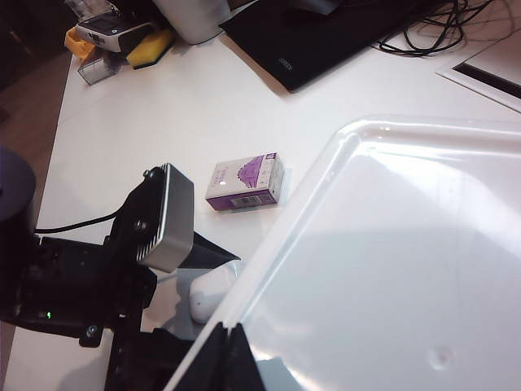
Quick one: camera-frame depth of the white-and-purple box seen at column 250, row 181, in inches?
14.9 in.
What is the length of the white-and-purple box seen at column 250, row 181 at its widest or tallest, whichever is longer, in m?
0.081 m.
